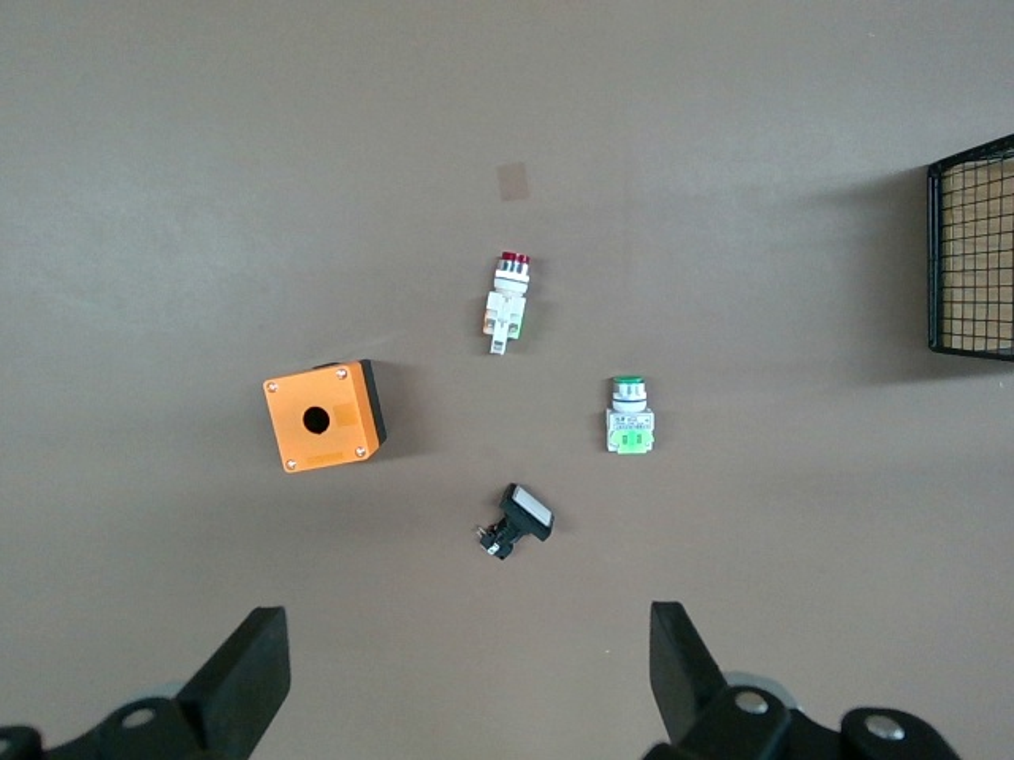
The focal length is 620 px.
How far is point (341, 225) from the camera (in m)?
0.527
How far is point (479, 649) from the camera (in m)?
0.581
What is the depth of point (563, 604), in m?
0.572
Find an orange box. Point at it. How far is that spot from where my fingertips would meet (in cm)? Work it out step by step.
Where the fingertips would meet: at (473, 618), depth ≈ 16.4 cm
Orange box: at (325, 407), depth ≈ 48.5 cm
Ahead = object depth − fingertip depth = 48.5 − 16.4 = 32.1 cm
Right of the fingertips ≈ -13.7 cm
Down from the fingertips ≈ -4.6 cm
Total distance = √(ahead² + right² + down²) = √(32.1² + (-13.7)² + (-4.6)²) = 35.2 cm
